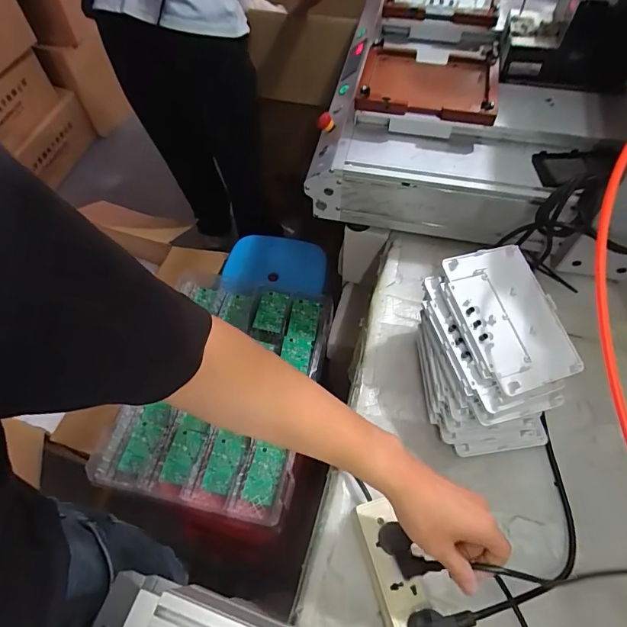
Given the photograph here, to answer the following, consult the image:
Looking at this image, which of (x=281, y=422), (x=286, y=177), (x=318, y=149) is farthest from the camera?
(x=286, y=177)

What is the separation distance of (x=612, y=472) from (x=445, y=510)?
32.6 centimetres

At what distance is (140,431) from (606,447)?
0.776 m

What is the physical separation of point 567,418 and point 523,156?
40.1 centimetres

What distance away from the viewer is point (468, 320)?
1.720 ft

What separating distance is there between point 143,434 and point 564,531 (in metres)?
0.709

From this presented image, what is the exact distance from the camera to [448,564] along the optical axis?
0.402 m

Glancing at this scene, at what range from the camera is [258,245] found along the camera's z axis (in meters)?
1.143

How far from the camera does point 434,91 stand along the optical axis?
66.7 cm

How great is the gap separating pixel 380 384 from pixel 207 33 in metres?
0.755

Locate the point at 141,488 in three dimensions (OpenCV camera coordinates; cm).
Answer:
(-30.7, 31.3, 77.1)

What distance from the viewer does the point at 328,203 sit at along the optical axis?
0.725m

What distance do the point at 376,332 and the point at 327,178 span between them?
25.4 centimetres

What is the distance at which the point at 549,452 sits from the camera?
582 mm

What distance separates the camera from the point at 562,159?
661mm

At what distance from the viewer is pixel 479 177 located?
2.134 ft

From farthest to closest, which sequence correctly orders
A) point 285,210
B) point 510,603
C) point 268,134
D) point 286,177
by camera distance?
point 285,210 > point 286,177 > point 268,134 > point 510,603

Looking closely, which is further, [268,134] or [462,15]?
[268,134]

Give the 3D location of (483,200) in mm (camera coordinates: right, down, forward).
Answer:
(260, -173, 658)

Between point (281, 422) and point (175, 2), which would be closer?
point (281, 422)

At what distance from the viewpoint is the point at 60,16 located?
5.196 ft

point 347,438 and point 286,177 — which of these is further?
point 286,177

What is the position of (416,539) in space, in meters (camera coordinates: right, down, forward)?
(0.095, 0.208, 0.397)
